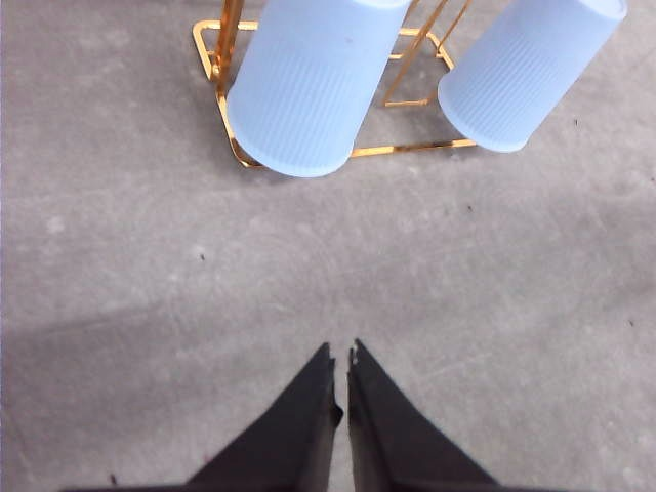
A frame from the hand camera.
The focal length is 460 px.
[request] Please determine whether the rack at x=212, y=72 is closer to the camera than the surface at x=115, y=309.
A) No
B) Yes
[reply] A
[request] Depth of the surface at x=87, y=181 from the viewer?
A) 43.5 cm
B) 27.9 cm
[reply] B
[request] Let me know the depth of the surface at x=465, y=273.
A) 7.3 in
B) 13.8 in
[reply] B
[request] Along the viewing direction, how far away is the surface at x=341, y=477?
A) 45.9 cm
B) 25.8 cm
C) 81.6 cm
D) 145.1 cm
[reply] B
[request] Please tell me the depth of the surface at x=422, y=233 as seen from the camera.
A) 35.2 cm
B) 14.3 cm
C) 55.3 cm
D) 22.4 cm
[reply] A
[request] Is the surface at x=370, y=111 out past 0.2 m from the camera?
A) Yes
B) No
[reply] A
